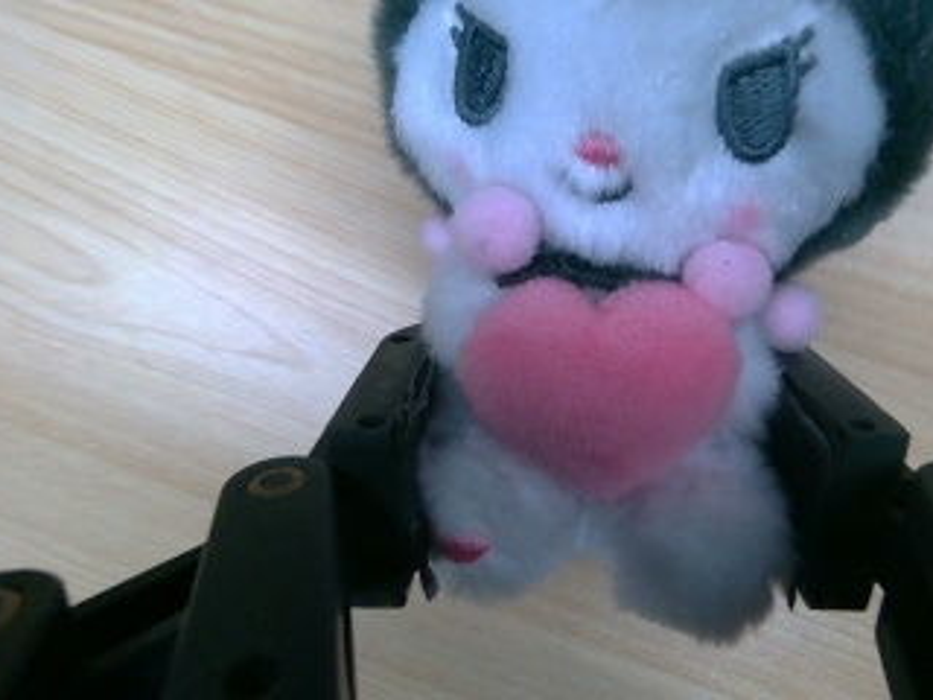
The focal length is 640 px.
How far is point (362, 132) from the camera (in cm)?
14.0
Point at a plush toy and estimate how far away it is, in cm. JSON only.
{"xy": [654, 147], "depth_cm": 6.8}
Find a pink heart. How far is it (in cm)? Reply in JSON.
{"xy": [599, 380], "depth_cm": 6.9}
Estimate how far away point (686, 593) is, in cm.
7.2
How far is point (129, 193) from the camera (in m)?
0.143
